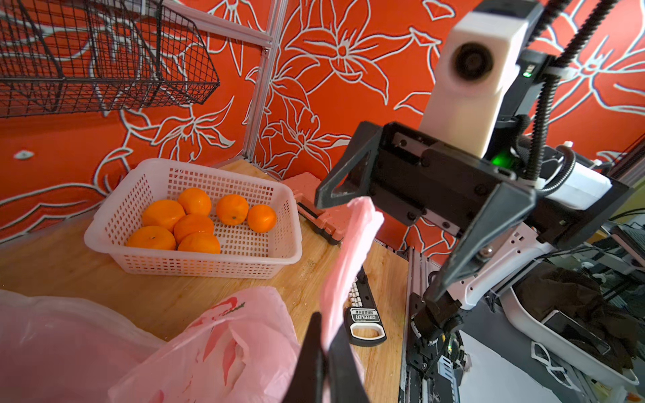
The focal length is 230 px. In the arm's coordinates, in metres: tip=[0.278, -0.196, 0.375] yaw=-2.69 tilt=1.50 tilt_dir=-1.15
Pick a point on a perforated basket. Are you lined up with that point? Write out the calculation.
Perforated basket: at (209, 264)
Where the gripper would land if it went straight down: (326, 322)
Offset right in the picture ≈ -0.129 m
Offset up in the picture ≈ 0.245 m
Picture right, in the arm's axes = (cos(yaw), sin(yaw)) = (cos(-2.69), sin(-2.69)) = (-0.900, -0.436)
Picture up, in the arm's axes = (-sin(yaw), cos(yaw)) = (0.436, -0.900)
Move = offset right * picture right + offset up * picture up = -0.129 * (-0.900, -0.436) + 0.245 * (0.436, -0.900) = (0.223, -0.164) m
Target = tip + move = (0.278, -0.196) + (0.223, -0.164) = (0.501, -0.360) m
Length of the move = sqrt(0.223^2 + (-0.164)^2) = 0.277 m
Lined up (within 0.02 m)? 0.277 >= 0.02, so no
